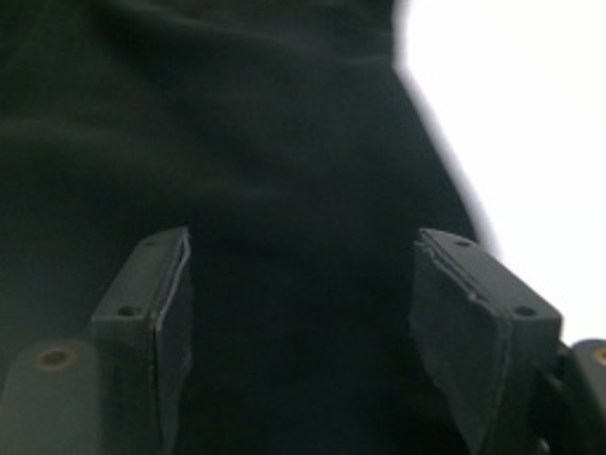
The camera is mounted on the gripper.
camera-to-point at (236, 312) distance - 0.137 metres
sensor-to-point at (284, 451) distance - 0.110 metres
the point at (199, 1) depth (from camera) - 0.210 metres
distance camera to the point at (154, 279) - 0.078 metres
